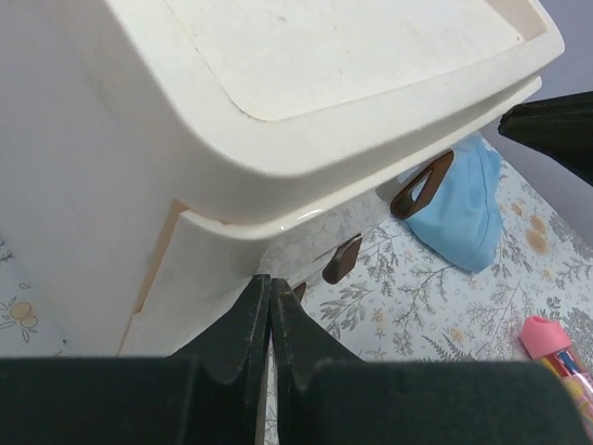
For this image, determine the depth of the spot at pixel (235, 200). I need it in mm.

Approximately 99 mm

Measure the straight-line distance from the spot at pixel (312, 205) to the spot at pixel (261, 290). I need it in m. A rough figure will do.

Approximately 0.03 m

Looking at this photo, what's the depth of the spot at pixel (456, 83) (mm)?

Approximately 162 mm

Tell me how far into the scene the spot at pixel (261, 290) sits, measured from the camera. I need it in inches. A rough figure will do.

Approximately 5 in

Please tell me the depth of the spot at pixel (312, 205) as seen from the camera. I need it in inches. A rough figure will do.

Approximately 5 in

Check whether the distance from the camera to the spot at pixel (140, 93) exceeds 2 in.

Yep

